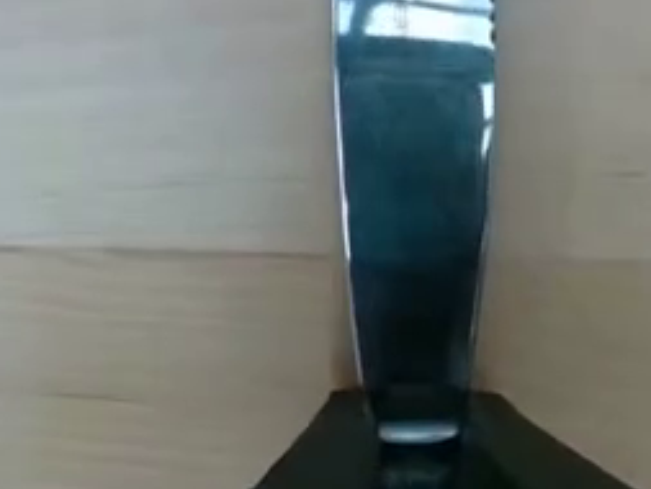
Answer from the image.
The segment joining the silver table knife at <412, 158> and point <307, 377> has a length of 0.026 m.
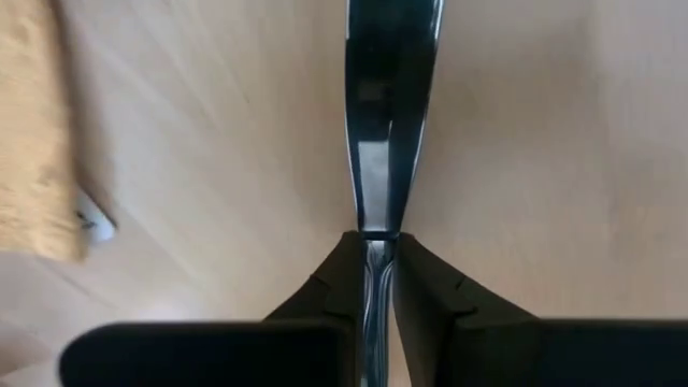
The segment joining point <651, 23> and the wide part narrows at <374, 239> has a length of 0.084 m.
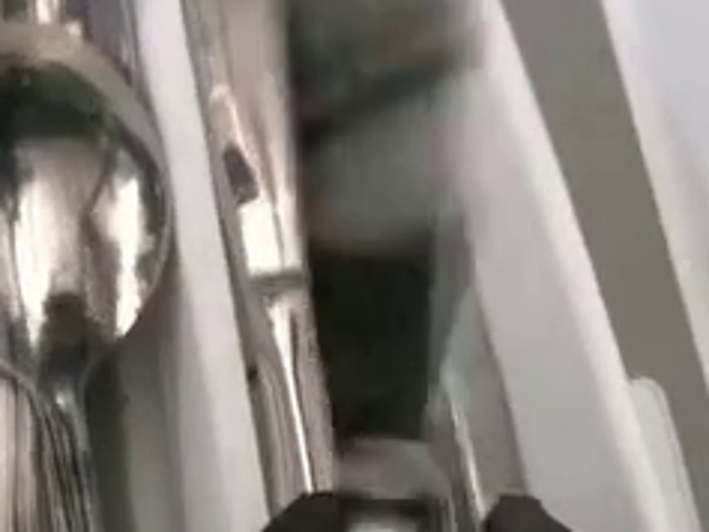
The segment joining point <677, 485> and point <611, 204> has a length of 0.059 m.
